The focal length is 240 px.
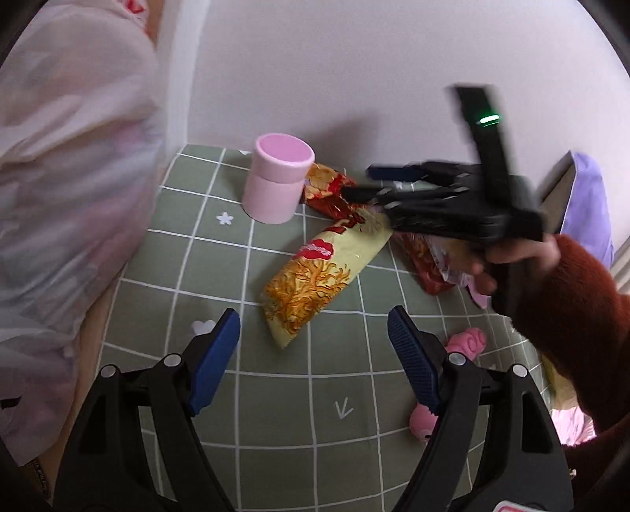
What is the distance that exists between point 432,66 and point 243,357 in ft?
1.044

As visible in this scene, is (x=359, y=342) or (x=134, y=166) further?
(x=359, y=342)

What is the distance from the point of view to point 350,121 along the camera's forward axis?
0.788 feet

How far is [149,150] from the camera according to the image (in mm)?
115

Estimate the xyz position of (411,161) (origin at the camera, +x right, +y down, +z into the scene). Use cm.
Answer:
(12.9, -11.9, 28.1)

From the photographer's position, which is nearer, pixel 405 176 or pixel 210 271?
pixel 210 271

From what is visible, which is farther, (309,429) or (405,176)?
(405,176)

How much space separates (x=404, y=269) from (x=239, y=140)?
0.747 ft

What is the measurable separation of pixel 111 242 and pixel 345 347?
173 millimetres

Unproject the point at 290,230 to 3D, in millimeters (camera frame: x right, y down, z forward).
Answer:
(-19, -20, 212)

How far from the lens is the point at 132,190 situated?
112 mm

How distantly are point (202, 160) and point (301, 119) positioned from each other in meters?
0.115

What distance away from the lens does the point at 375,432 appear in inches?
5.16

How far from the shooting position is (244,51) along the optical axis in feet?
0.547

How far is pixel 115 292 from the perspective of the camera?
5.05 inches

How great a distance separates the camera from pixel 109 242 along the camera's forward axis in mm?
106

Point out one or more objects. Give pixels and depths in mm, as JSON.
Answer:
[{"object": "white wall", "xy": [354, 59], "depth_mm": 181}, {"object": "green checked tabletop", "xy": [276, 425], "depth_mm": 119}]

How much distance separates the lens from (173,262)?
0.520ft
